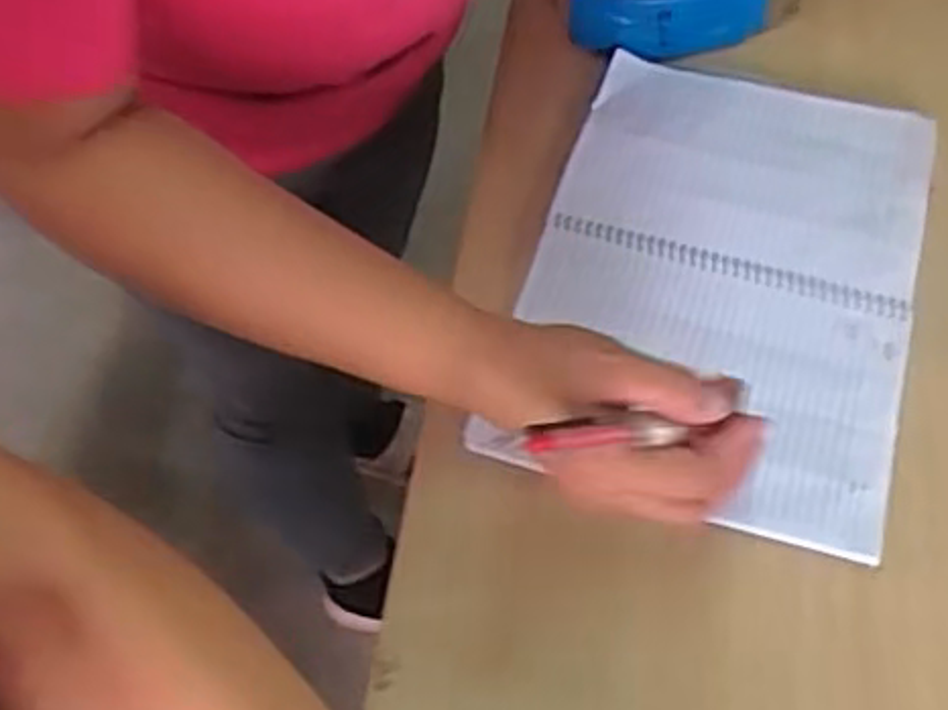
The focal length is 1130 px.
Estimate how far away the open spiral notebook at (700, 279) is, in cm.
65.1
